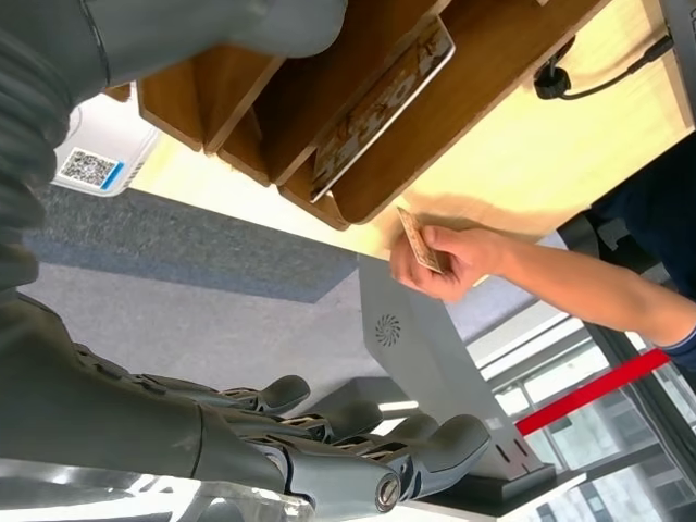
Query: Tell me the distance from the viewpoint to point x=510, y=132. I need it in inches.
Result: 14 in.
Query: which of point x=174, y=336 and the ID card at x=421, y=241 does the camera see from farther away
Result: Point x=174, y=336.
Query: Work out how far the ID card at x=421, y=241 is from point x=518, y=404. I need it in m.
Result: 3.17 m.
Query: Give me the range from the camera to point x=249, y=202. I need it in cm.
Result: 33 cm.
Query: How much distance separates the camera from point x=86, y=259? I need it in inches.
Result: 60 in.
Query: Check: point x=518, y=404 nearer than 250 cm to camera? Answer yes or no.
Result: No.
